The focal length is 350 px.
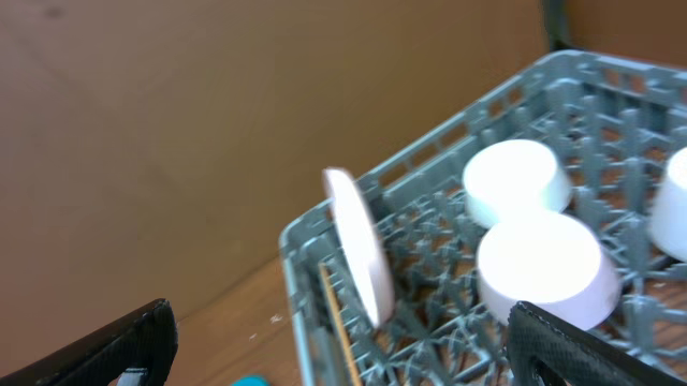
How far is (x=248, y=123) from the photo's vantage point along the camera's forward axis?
528 millimetres

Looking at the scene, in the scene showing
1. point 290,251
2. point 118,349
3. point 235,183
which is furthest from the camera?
point 235,183

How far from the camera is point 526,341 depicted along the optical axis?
0.282 feet

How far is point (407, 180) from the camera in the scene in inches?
20.78

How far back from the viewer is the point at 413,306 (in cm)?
42.2

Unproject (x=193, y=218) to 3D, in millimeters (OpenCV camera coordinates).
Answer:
(-243, 45, 577)

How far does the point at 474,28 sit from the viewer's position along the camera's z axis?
56.1 cm

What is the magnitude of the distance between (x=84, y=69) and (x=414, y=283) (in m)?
0.497

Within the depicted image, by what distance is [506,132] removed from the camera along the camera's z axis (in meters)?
0.531

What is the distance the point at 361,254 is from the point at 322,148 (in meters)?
0.300

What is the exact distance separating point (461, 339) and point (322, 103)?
0.378m

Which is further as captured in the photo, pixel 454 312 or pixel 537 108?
pixel 537 108

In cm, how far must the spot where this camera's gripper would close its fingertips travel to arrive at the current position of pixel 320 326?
35.6

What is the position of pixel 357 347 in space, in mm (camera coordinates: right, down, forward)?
(21, 188, 416)

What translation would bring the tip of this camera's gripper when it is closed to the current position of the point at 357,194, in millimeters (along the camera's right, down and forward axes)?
(17, -32, 242)

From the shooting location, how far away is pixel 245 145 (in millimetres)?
543

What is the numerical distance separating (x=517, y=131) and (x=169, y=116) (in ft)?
1.694

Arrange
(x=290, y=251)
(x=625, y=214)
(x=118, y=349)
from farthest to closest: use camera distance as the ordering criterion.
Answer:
(x=290, y=251), (x=625, y=214), (x=118, y=349)

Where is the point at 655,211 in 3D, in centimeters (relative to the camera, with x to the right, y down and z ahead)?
(28.4, 1.8, 31.0)

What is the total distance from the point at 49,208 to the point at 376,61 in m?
0.533

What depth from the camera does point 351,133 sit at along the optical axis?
23.00 inches

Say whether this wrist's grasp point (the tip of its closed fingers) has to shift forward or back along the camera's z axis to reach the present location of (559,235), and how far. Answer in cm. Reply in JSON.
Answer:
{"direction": "forward", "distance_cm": 21.1}

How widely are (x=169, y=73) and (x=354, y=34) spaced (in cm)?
26.6

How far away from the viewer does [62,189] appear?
0.497 m

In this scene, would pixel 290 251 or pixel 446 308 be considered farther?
pixel 290 251

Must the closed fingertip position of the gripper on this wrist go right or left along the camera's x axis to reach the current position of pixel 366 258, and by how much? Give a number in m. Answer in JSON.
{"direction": "right", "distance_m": 0.024}

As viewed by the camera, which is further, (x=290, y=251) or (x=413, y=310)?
(x=290, y=251)
